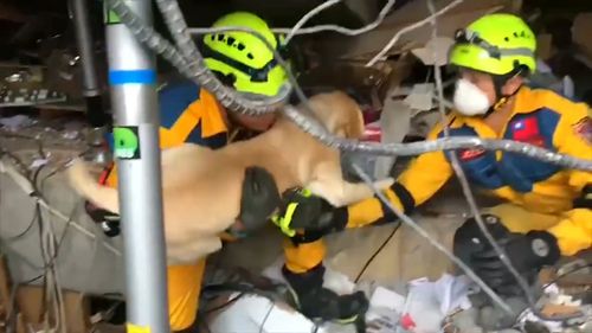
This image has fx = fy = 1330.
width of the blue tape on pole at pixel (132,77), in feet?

0.1ft

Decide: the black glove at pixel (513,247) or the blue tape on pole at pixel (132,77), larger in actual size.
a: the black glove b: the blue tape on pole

a

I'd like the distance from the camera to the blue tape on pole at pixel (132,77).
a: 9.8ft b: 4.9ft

a

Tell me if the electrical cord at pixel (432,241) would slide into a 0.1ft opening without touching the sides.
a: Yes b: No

a

